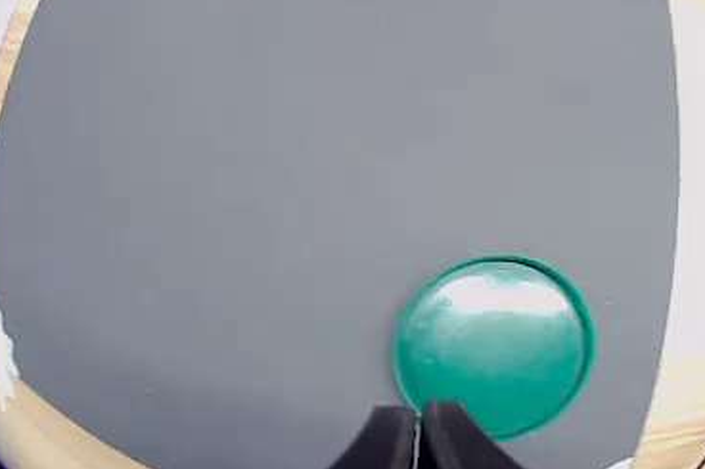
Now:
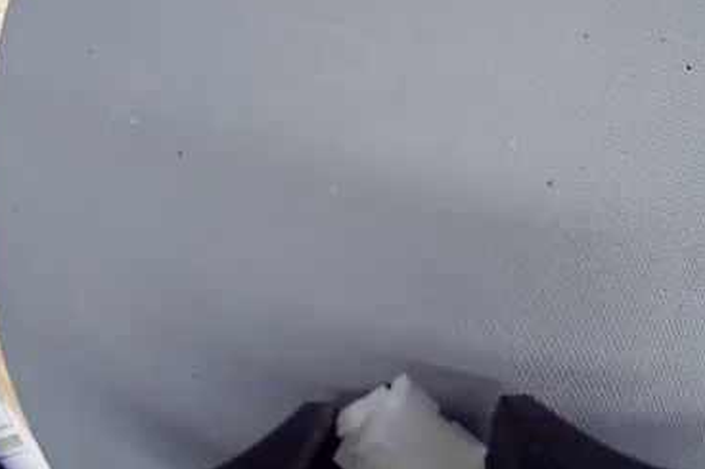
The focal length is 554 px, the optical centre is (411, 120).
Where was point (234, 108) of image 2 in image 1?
out of view
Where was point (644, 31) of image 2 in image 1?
out of view
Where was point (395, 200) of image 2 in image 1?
out of view
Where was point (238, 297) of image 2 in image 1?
out of view
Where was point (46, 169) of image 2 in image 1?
out of view
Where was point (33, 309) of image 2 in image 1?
out of view
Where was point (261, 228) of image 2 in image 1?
out of view
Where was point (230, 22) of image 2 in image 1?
out of view
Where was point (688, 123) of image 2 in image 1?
out of view
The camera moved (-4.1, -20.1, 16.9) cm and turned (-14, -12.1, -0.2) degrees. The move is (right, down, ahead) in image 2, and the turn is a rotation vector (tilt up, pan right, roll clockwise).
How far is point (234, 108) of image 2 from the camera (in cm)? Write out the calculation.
Same point in image 1: out of view, so can't triangulate
Depth: about 9.6 cm
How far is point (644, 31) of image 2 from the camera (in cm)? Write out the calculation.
Same point in image 1: out of view, so can't triangulate
Depth: about 8.6 cm
